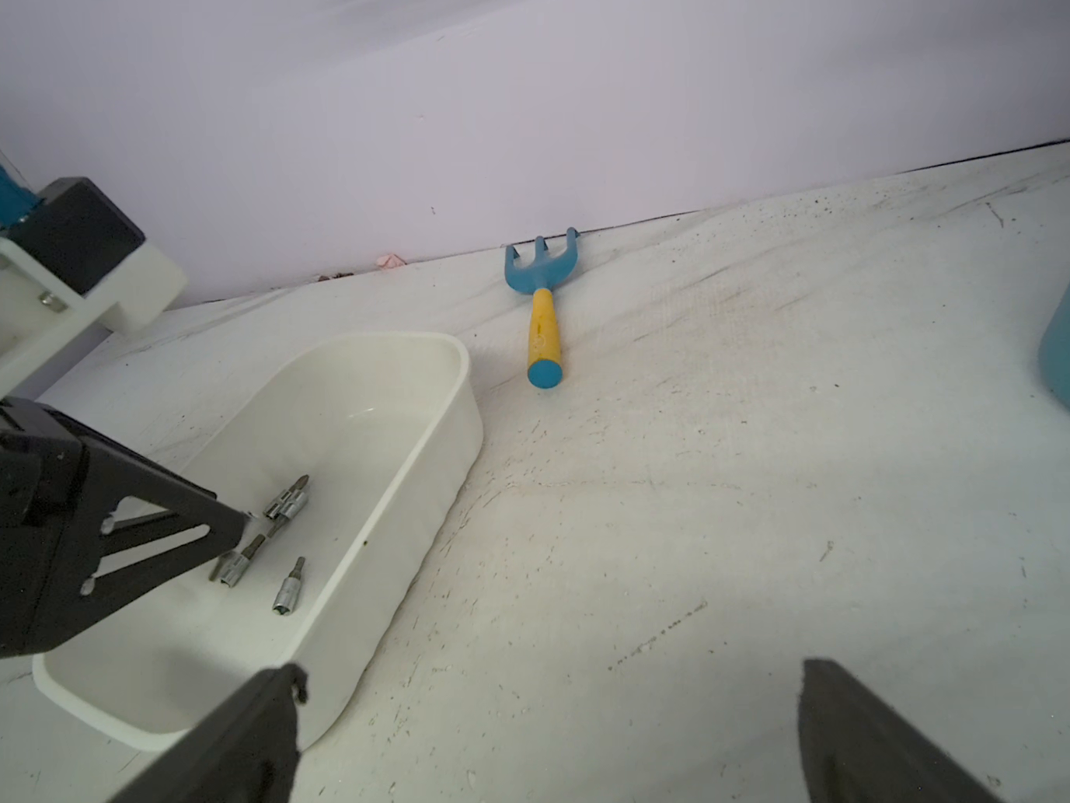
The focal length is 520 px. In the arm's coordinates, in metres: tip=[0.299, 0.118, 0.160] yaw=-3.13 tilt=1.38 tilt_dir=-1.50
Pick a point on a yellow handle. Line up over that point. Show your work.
Yellow handle: pixel (542, 318)
Spot straight below the gripper: below the picture
Error right in the picture ~ -0.033 m
Error up in the picture ~ 0.317 m
Picture right, in the arm's axes = (cos(yaw), sin(yaw)) = (cos(-3.13), sin(-3.13)) = (-1.000, -0.012)
Picture up, in the arm's axes = (-sin(yaw), cos(yaw)) = (0.012, -1.000)
Move = error right * picture right + error up * picture up = -0.033 * (-1.000, -0.012) + 0.317 * (0.012, -1.000) = (0.037, -0.317) m
Target = tip + move = (0.299, 0.118) + (0.037, -0.317) = (0.336, -0.199) m
Length of the move = sqrt(0.037**2 + (-0.317)**2) = 0.319 m
Lined up before the move (within 0.02 m)? 0.319 >= 0.02, so no
